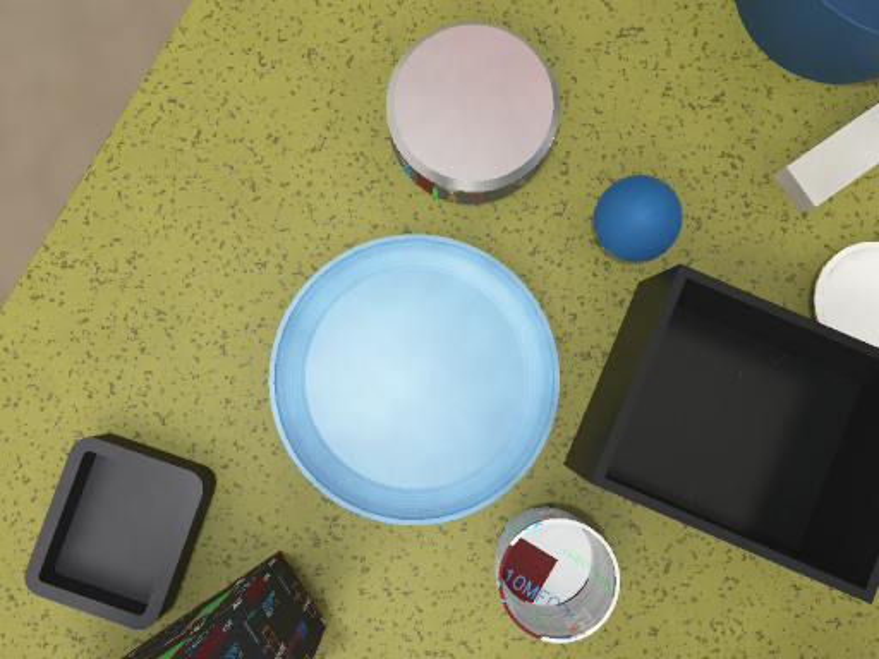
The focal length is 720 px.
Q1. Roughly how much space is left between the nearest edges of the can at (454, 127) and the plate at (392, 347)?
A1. About 2.0cm.

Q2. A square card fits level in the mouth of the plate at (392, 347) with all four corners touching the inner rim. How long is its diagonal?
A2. About 14.1cm.

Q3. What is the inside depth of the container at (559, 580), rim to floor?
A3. About 4.0cm.

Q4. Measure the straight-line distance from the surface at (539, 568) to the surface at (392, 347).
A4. About 13.5cm.

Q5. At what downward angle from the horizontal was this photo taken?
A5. About 87°.

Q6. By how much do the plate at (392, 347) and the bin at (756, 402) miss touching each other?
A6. About 1.5cm.

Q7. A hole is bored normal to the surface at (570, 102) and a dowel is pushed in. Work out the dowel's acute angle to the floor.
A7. About 90°.

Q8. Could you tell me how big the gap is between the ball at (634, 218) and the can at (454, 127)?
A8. About 3.4cm.

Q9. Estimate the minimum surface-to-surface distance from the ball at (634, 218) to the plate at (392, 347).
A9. About 4.2cm.

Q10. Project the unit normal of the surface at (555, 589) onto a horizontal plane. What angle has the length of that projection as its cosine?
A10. About 90°.

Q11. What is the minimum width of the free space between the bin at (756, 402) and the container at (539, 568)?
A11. About 1.9cm.

